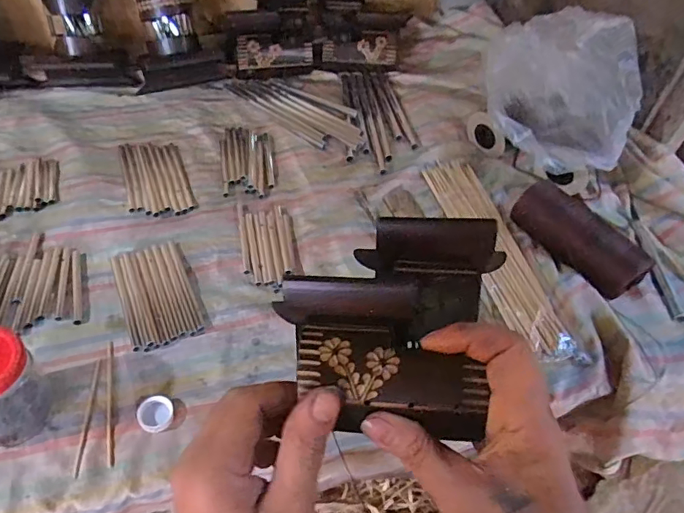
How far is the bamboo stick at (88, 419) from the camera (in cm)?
46.1
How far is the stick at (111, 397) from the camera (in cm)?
47.3
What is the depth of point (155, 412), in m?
0.455
